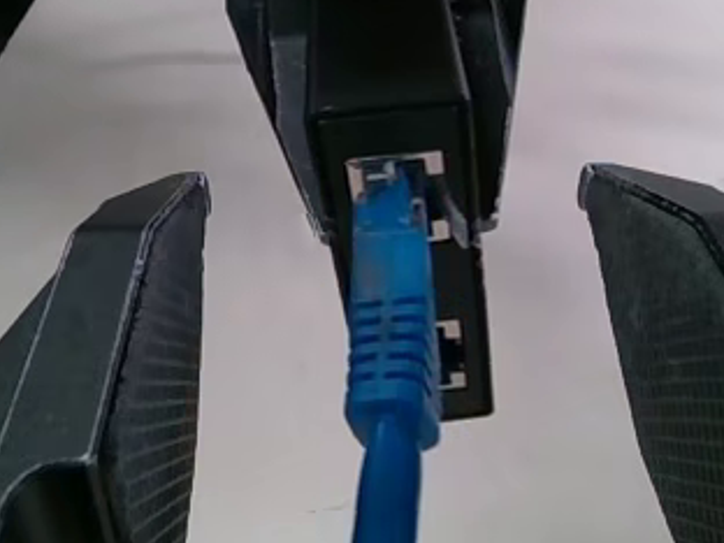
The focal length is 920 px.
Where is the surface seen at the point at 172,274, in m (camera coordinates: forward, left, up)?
(0.085, 0.018, 0.000)

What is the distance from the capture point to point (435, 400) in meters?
0.085

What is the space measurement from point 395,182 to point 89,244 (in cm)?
5.0

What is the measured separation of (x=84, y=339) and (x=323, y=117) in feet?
0.178

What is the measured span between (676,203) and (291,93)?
0.060 metres

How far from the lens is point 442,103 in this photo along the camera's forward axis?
0.114m

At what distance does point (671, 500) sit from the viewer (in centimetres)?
8.6

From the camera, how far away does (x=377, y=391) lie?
0.081m

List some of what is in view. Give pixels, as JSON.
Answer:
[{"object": "still-seated blue Ethernet cable", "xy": [391, 319]}]

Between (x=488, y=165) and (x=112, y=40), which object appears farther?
(x=112, y=40)

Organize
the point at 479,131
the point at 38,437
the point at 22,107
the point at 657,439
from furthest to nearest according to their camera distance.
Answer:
the point at 22,107, the point at 479,131, the point at 657,439, the point at 38,437

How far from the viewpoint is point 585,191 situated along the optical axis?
0.115 meters

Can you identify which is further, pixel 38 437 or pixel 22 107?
pixel 22 107

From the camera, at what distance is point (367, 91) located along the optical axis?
0.379 feet

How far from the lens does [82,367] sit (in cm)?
6.7

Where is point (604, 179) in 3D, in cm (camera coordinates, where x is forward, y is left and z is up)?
(10.6, -2.7, 1.1)

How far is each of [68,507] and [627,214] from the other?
0.062m

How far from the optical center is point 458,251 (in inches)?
5.01
